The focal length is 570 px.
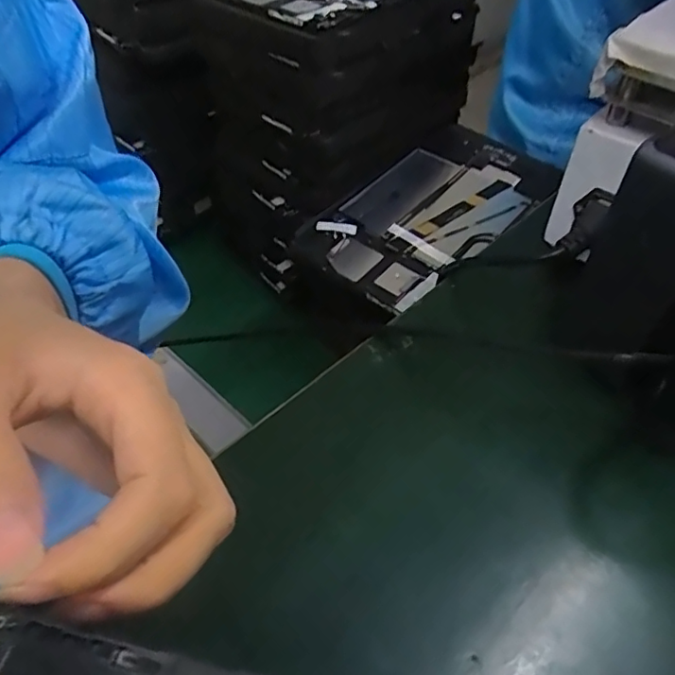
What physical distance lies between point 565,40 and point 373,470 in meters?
0.55

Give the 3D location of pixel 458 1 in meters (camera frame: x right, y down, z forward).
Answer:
(0.111, -0.311, 0.527)

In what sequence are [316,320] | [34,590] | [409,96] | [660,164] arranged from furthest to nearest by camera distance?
1. [316,320]
2. [409,96]
3. [660,164]
4. [34,590]

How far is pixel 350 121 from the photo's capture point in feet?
1.62

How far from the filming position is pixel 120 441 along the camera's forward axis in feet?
0.48

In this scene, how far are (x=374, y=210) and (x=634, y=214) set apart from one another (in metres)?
0.28

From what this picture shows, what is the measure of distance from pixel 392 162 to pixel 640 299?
12.90 inches

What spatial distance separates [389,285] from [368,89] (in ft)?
0.55

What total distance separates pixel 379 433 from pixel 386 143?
0.964 feet

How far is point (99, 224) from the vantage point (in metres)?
0.26

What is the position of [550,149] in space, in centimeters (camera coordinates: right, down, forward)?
(26.6, -23.4, 71.2)

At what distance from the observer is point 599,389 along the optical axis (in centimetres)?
31.1

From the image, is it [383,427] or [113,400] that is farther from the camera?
[383,427]

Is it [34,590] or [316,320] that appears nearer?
[34,590]

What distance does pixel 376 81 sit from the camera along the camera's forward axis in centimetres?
48.5

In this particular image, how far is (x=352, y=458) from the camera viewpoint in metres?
0.41

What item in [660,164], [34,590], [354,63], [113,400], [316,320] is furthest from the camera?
[316,320]

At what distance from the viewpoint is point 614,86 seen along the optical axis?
30.6 cm

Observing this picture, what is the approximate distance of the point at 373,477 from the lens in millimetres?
400

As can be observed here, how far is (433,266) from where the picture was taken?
1.558 feet

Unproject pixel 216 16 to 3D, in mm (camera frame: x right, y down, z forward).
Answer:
(-103, -271, 481)

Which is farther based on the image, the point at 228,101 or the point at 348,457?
the point at 228,101

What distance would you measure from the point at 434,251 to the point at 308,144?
0.486 feet
